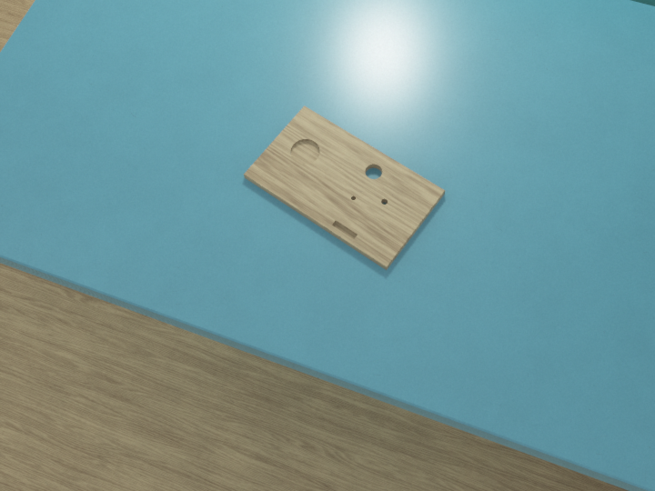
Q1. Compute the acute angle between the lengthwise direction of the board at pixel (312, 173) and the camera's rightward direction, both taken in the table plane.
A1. 37°

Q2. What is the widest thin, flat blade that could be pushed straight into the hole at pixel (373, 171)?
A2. 0.7 inches

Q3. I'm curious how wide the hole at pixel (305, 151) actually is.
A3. 1.3 inches

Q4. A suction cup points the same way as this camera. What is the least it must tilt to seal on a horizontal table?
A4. 25°

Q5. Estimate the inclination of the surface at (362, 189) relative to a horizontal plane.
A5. 0°

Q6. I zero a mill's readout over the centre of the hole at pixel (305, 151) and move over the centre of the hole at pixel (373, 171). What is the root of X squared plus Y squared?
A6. 3.1 inches

